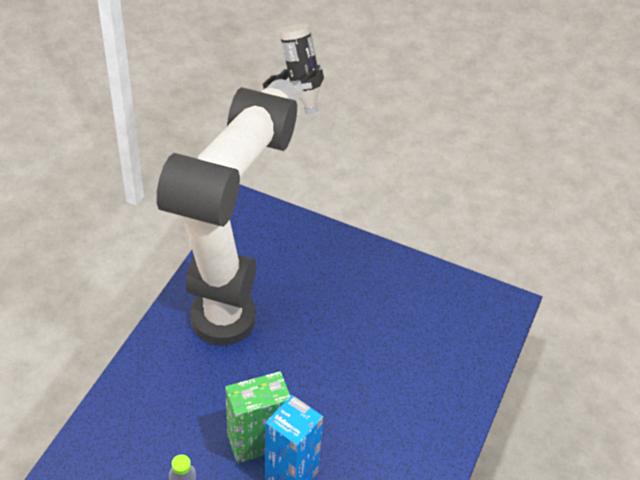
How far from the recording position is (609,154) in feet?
10.962

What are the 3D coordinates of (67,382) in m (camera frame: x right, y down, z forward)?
(-0.661, 0.373, 2.676)

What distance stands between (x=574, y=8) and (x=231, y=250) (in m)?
2.469

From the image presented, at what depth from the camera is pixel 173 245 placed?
300.0 centimetres

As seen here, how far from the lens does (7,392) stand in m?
2.647

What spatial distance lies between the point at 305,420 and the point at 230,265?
33.5 cm

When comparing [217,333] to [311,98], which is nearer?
[217,333]

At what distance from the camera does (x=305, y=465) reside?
1.782m

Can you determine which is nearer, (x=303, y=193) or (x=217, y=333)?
(x=217, y=333)

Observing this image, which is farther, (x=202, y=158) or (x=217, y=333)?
(x=217, y=333)

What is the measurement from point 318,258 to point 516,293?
0.428 meters

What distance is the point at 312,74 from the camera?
2.141 metres

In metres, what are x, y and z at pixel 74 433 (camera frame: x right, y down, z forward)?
(-0.456, 0.360, 1.901)

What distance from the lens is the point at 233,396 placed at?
177.3 centimetres

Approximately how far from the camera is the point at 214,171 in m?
1.646

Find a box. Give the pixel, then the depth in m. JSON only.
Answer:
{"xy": [252, 413], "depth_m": 1.764}

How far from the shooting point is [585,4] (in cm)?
387.9

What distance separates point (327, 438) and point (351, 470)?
0.079 meters
